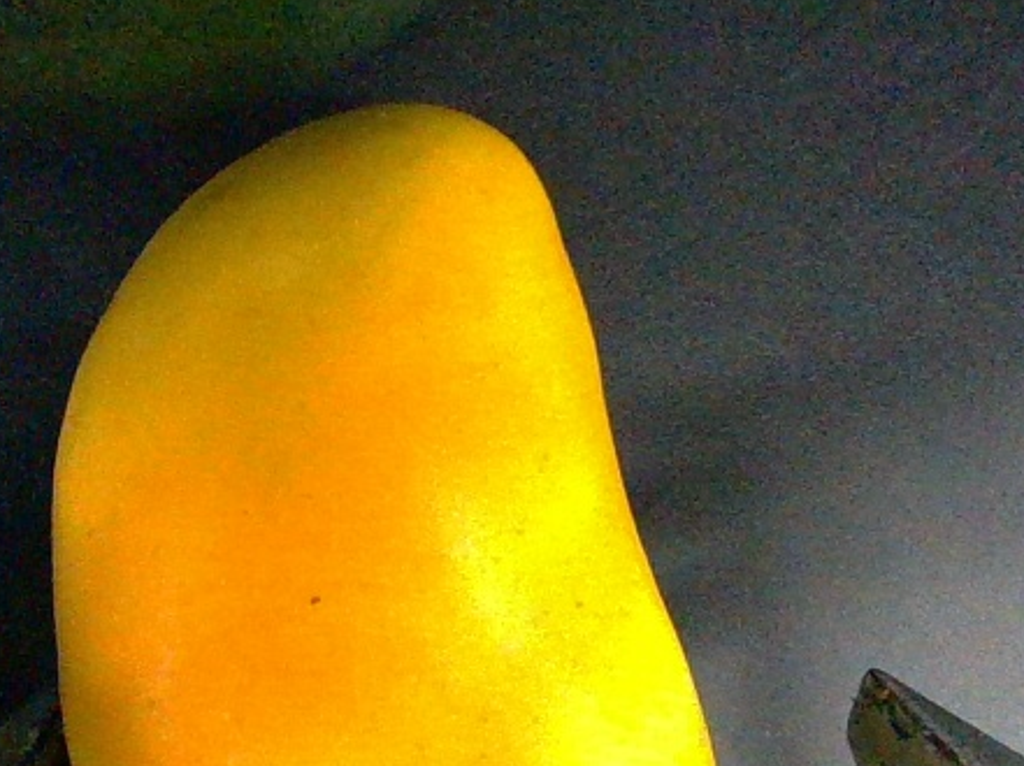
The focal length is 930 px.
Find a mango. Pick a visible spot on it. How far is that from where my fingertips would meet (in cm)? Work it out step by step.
Where the fingertips would meet: at (450, 691), depth ≈ 10.0 cm
Mango: at (377, 611), depth ≈ 7.1 cm
Forward = object depth − fingertip depth = 7.1 − 10.0 = -2.9 cm
Right of the fingertips ≈ -0.8 cm
Down from the fingertips ≈ -1.3 cm
Total distance = √(forward² + right² + down²) = √((-2.9)² + (-0.8)² + (-1.3)²) = 3.3 cm
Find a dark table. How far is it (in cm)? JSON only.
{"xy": [932, 384], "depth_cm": 12.1}
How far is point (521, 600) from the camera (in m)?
0.073
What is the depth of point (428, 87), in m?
0.121
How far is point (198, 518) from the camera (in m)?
0.074
